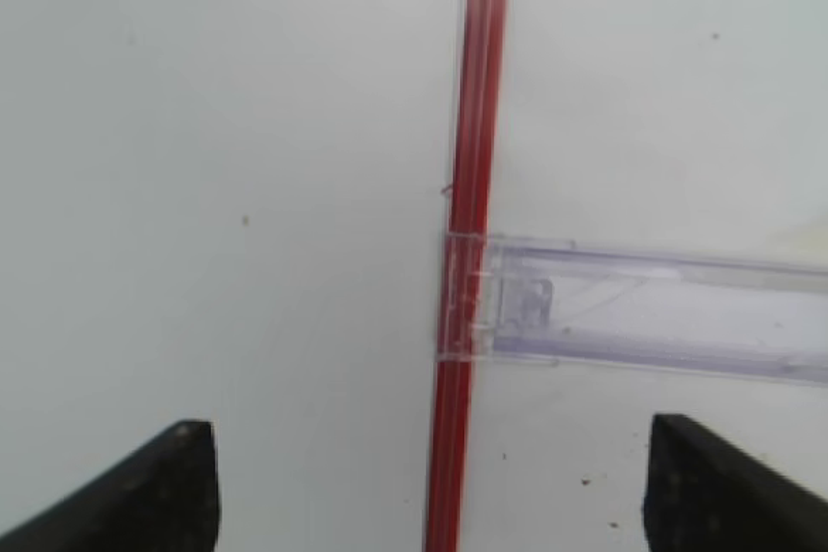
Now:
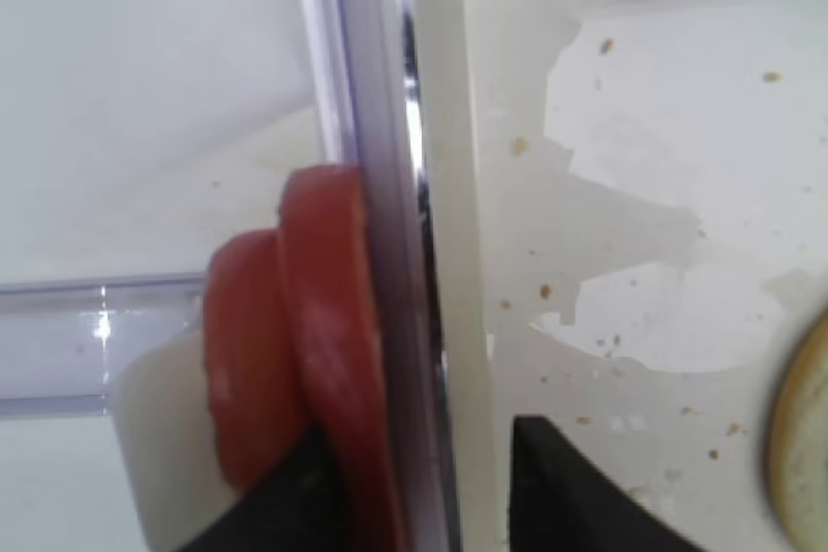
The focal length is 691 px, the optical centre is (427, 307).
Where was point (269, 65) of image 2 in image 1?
out of view
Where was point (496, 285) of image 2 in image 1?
out of view
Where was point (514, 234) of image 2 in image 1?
out of view
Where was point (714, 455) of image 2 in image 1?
out of view
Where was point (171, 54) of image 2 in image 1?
out of view
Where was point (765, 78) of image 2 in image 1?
out of view
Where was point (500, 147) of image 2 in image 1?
out of view
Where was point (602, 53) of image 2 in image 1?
out of view
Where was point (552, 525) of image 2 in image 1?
on the gripper
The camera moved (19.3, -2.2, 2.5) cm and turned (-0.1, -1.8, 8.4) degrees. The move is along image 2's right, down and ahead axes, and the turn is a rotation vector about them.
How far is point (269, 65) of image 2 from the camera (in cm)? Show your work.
Match in image 1: out of view, so can't triangulate
Depth by eye ≈ 14.5 cm
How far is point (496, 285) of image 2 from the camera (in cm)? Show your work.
Match in image 1: out of view, so can't triangulate
Depth by eye ≈ 15.7 cm
